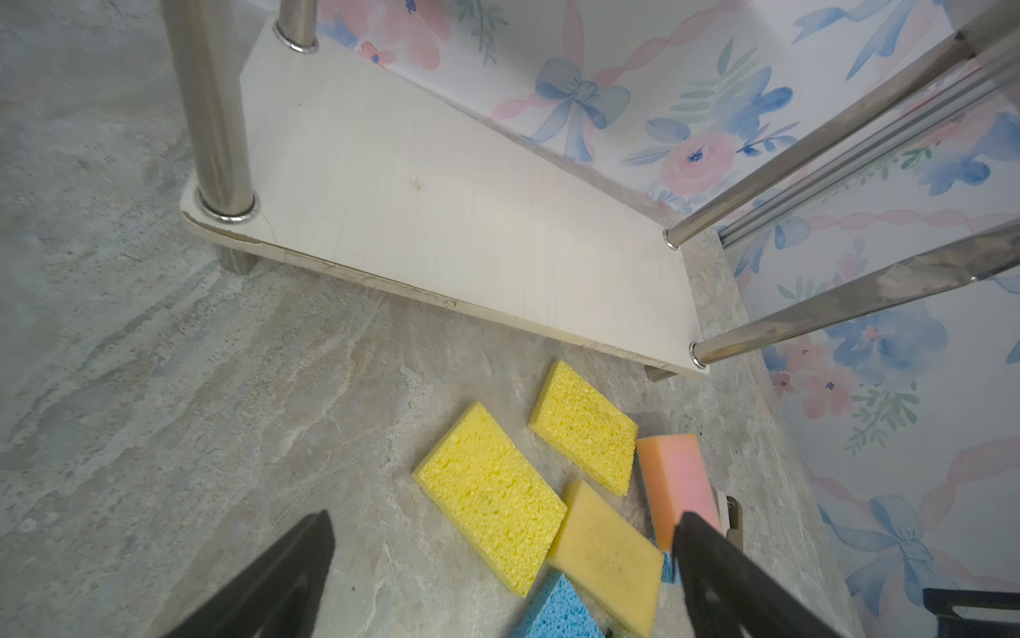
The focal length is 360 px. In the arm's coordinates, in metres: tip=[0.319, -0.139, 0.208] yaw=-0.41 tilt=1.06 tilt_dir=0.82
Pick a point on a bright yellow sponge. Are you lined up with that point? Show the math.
Bright yellow sponge: at (476, 475)
Going straight down, the gripper lands at: (358, 529)
Error right in the picture ≈ 0.079 m
Error up in the picture ≈ 0.036 m
Picture right, in the arm's axes = (cos(yaw), sin(yaw)) = (cos(-0.41), sin(-0.41)) = (0.917, -0.399)
Picture up, in the arm's axes = (-sin(yaw), cos(yaw)) = (0.399, 0.917)
Move = error right × picture right + error up × picture up = 0.079 × (0.917, -0.399) + 0.036 × (0.399, 0.917) = (0.087, 0.001) m
New position = tip + move = (0.319, -0.139) + (0.087, 0.001) = (0.406, -0.138) m
Length of the move = √(0.087² + 0.001²) = 0.087 m
Lined up (within 0.02 m)? 0.087 ≥ 0.02, so no
